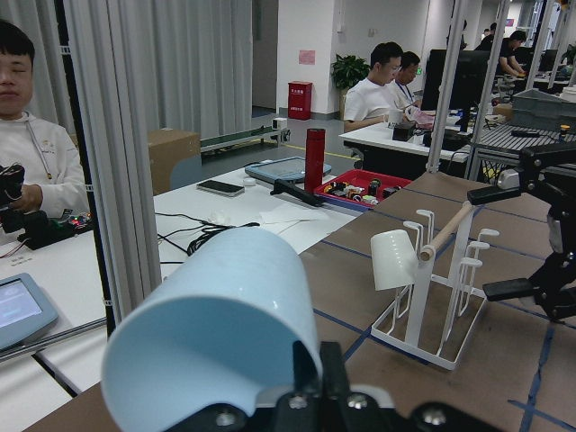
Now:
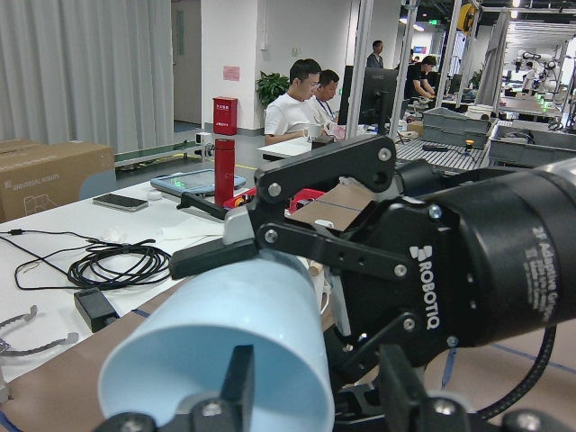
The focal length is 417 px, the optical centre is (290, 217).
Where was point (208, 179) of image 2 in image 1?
[296, 166]
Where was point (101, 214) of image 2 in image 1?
[205, 199]
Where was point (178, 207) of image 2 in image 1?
[271, 193]
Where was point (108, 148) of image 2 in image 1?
[195, 135]
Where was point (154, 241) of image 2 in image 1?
[258, 224]
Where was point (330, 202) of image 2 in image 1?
[418, 189]
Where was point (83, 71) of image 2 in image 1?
[171, 62]
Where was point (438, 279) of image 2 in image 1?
moved
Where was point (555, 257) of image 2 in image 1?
moved
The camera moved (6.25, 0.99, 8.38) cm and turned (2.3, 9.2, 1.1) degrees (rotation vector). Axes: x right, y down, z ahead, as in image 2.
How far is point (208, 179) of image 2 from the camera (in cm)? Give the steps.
Match in image 1: (296, 166)
Lens distortion: small
Without the rotation = (296, 166) rotated by (-2.3, -9.2, -1.1) degrees = (228, 183)
Parallax in x = 228 - 208 = 20 px
Pixels from centre = 228 - 290 = -62 px
Depth = (focal length * move right - pixels from centre * move ahead) / parallax = (417 * 6.25 - (-62) * 8.38) / 20 = (2606.25 - (-519.56)) / 20 = 3125.81 / 20 = 156.3 cm
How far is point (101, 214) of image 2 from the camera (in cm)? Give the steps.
Match in image 1: (205, 199)
Lens distortion: small
Without the rotation = (205, 199) rotated by (-2.3, -9.2, -1.1) degrees = (132, 218)
Parallax in x = 132 - 101 = 31 px
Pixels from centre = 132 - 290 = -158 px
Depth = (focal length * move right - pixels from centre * move ahead) / parallax = (417 * 6.25 - (-158) * 8.38) / 31 = (2606.25 - (-1324.04)) / 31 = 3930.29 / 31 = 126.8 cm
